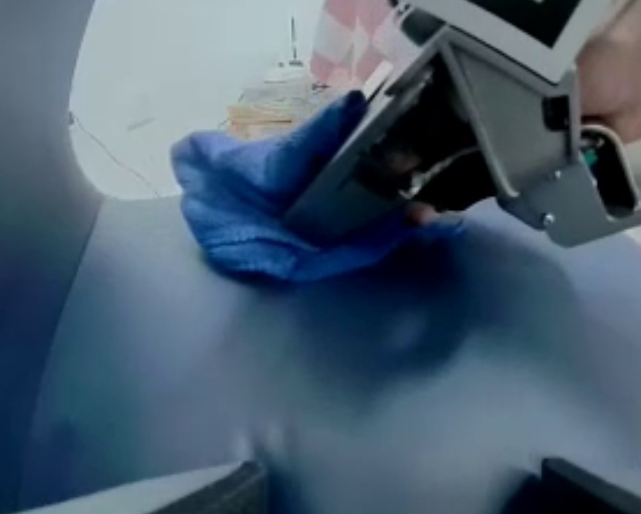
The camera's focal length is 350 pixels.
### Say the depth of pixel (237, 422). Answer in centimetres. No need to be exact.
The range from the camera to pixel (237, 422) is 12 centimetres.

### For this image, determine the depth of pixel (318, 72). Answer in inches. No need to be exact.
The camera is separated from pixel (318, 72) by 28 inches.

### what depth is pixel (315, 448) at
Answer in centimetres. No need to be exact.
Along the camera's viewing axis, pixel (315, 448) is 11 centimetres out.

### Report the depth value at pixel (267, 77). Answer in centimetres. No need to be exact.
Pixel (267, 77) has a depth from the camera of 123 centimetres.

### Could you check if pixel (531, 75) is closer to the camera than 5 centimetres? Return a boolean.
false

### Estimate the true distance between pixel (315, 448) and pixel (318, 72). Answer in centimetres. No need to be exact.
The actual distance between pixel (315, 448) and pixel (318, 72) is close to 74 centimetres.

